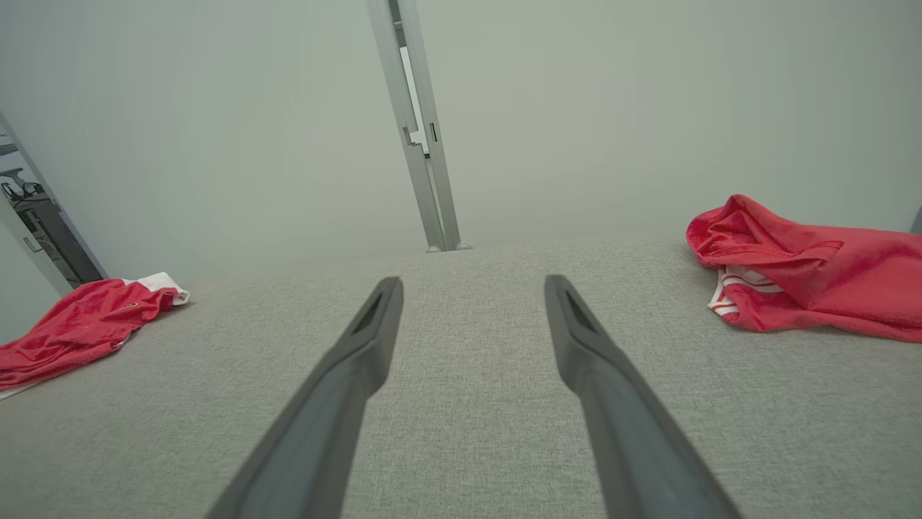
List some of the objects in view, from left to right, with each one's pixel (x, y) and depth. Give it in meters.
- red cloth garment: [91, 322]; 0.406 m
- red cloth garment: [775, 272]; 0.258 m

